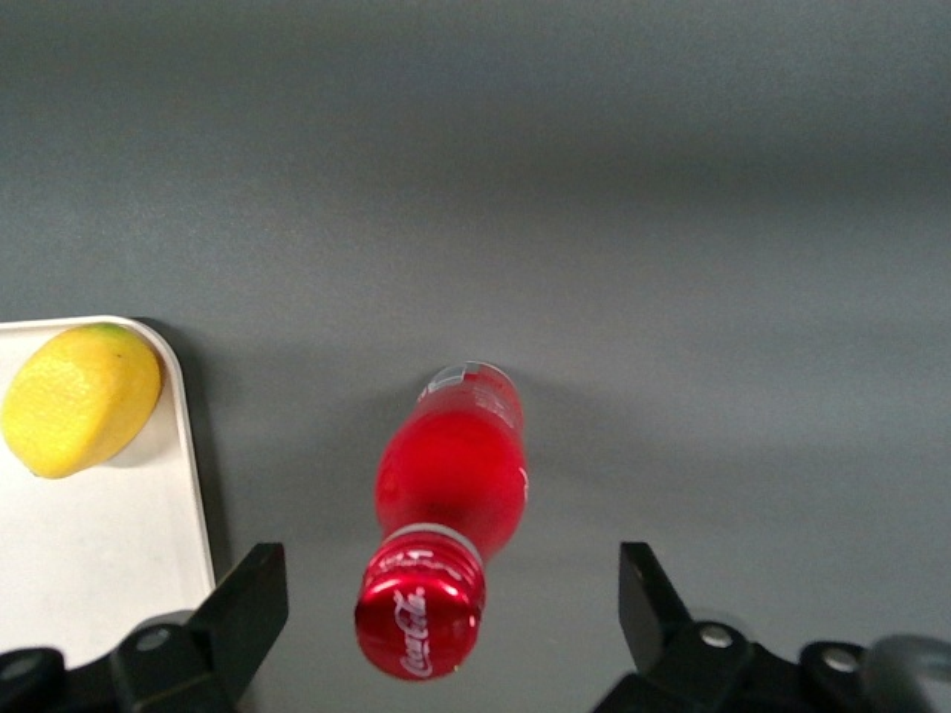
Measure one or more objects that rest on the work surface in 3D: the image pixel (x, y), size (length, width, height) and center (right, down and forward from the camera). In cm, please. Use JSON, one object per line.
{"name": "red coca-cola bottle", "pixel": [452, 480], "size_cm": [4.6, 4.6, 17.7], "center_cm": [-0.5, 3.5, 20.9]}

